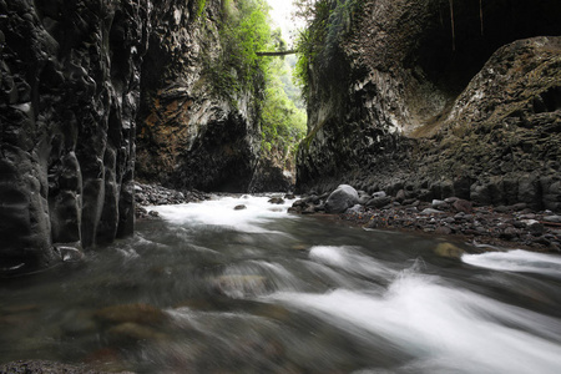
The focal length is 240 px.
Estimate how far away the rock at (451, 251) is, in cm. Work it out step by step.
Edge pixels: (435, 247), (464, 253)
Physical span ≈ 37.5 cm
Apparent span = √((464 − 435)² + (253 − 247)²) = 30 px
Depth = focal length × physical span ÷ apparent span = 240 × 37.5 ÷ 30 = 300.0 cm
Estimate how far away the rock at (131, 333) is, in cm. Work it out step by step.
Edge pixels: (106, 333), (164, 333)
Physical span ≈ 32.0 cm
Apparent span = 164 − 106 = 58 px
Depth = focal length × physical span ÷ apparent span = 240 × 32.0 ÷ 58 = 132.4 cm
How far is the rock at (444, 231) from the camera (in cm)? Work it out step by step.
Edge pixels: (434, 230), (451, 230)
Physical span ≈ 26.3 cm
Apparent span = 451 − 434 = 17 px
Depth = focal length × physical span ÷ apparent span = 240 × 26.3 ÷ 17 = 371.3 cm
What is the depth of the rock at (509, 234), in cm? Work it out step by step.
Edge pixels: (500, 233), (519, 233)
Physical span ≈ 25.5 cm
Apparent span = 519 − 500 = 19 px
Depth = focal length × physical span ÷ apparent span = 240 × 25.5 ÷ 19 = 322.1 cm
